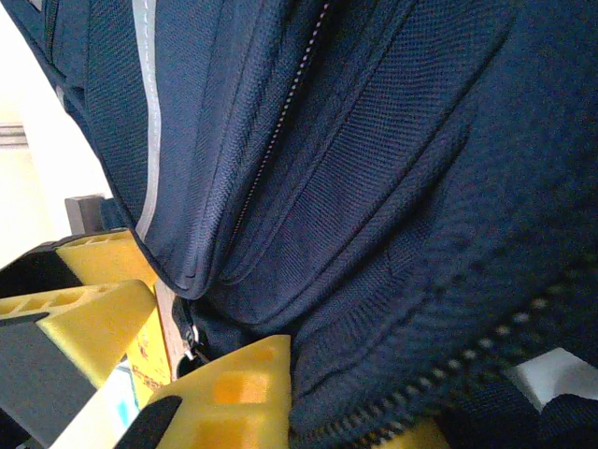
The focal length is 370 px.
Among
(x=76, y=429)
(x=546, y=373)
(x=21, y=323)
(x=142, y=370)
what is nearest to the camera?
(x=546, y=373)

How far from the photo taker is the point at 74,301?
0.479 ft

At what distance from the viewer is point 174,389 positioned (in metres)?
0.07

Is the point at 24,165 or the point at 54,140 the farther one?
the point at 24,165

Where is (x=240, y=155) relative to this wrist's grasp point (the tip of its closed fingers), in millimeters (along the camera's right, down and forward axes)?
(-17, -53, 8)

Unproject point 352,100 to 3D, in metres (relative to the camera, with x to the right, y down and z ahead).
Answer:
(0.013, -0.030, 0.088)

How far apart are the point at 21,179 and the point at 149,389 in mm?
574

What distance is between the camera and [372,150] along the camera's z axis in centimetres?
8.6

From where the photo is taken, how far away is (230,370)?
7.3 cm

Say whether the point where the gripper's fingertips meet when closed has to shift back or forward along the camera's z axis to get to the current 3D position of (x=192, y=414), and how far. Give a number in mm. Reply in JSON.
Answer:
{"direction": "back", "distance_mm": 35}

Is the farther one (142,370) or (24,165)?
(24,165)

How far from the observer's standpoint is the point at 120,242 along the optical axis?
21.0 cm

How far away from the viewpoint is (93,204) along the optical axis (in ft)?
1.34

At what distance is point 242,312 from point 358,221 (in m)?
0.07

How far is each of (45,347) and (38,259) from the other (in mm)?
93

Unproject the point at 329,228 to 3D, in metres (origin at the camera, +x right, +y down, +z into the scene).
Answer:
(0.009, 0.001, 0.099)

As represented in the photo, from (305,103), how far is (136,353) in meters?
0.38

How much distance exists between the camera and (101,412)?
2.305 ft

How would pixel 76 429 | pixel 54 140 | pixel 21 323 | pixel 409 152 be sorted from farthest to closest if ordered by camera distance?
pixel 76 429 > pixel 54 140 > pixel 21 323 > pixel 409 152

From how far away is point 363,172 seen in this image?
8.9 cm

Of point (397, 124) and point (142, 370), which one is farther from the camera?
point (142, 370)

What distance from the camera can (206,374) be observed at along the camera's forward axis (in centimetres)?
7.1

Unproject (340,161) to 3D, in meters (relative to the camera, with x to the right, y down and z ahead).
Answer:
(0.011, -0.016, 0.094)

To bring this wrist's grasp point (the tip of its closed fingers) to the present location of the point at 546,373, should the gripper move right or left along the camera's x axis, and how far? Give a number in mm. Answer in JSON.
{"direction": "right", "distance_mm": 69}

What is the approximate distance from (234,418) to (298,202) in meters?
0.06

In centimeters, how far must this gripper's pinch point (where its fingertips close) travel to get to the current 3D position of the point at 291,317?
2.2
